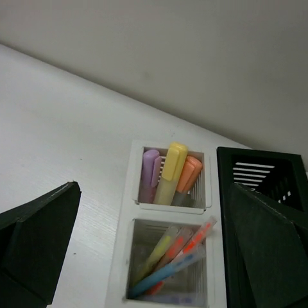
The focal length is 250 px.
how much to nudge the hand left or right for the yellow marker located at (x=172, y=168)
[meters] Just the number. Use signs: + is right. 0.022
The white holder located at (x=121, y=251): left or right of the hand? left
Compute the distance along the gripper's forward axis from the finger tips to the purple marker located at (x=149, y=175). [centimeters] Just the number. 9.6
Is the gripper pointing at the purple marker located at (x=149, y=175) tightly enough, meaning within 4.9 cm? No
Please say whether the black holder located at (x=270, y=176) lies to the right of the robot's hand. Yes
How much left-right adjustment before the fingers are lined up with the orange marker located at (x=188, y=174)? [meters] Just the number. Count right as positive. 0.042
